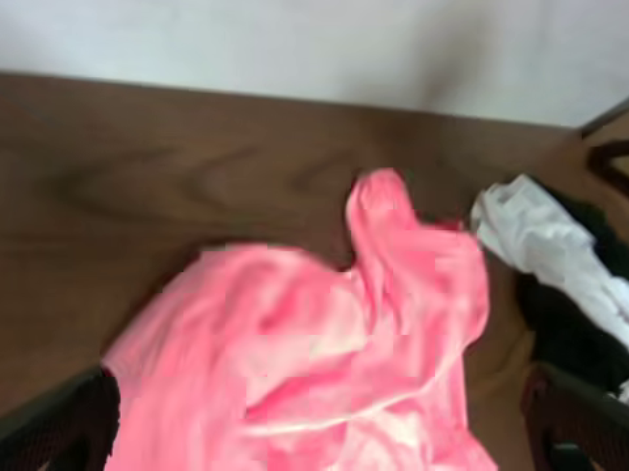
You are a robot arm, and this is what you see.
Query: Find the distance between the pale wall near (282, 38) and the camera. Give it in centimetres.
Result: 39 cm
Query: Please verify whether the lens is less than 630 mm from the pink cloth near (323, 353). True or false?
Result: true
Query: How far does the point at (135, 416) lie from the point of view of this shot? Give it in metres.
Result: 0.27 m
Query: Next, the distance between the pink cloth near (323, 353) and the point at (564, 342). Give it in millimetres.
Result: 314 mm
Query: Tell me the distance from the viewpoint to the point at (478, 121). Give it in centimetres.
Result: 65 cm
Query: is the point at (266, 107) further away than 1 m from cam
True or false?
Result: false
